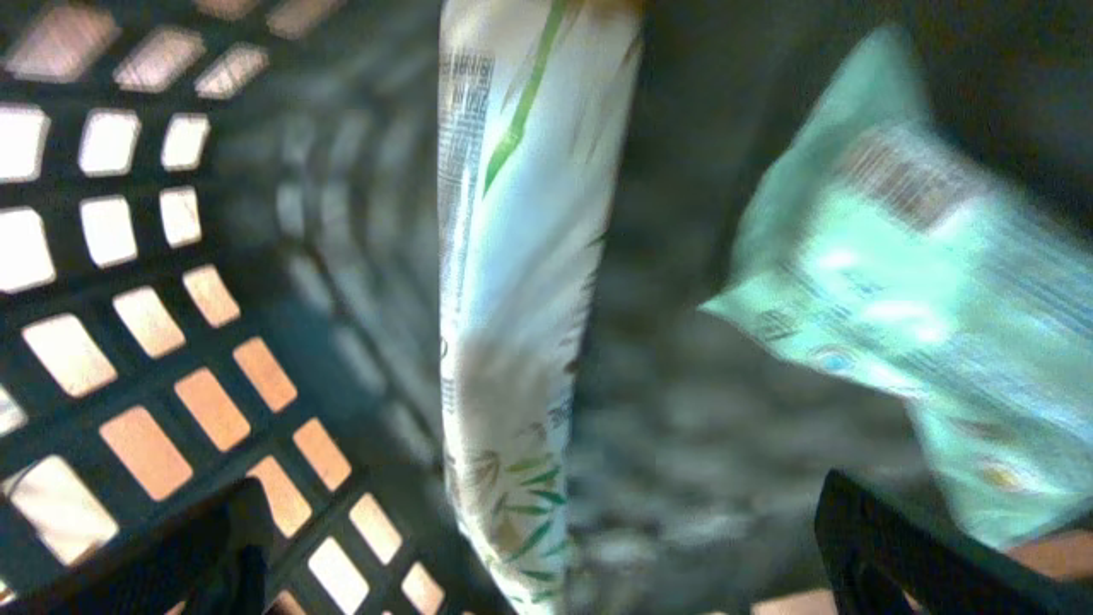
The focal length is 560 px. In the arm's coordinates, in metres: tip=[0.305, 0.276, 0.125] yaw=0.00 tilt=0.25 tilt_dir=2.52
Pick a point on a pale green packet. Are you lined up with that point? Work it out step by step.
Pale green packet: at (909, 287)
Going straight down, the gripper lands at: (604, 320)
Error right in the picture: about 0.074 m
Error up in the picture: about 0.028 m
Picture right, in the arm's axes = (cos(yaw), sin(yaw)) = (cos(0.00), sin(0.00)) = (1.000, 0.000)
Picture up, in the arm's axes = (-sin(yaw), cos(yaw)) = (0.000, 1.000)
Move = error right * picture right + error up * picture up = 0.074 * (1.000, 0.000) + 0.028 * (0.000, 1.000) = (0.074, 0.028) m
Goal = tip + move = (0.305, 0.276) + (0.074, 0.028) = (0.379, 0.304) m
Distance to move = sqrt(0.074^2 + 0.028^2) = 0.079 m
Lined up (within 0.02 m)? 0.079 >= 0.02, so no
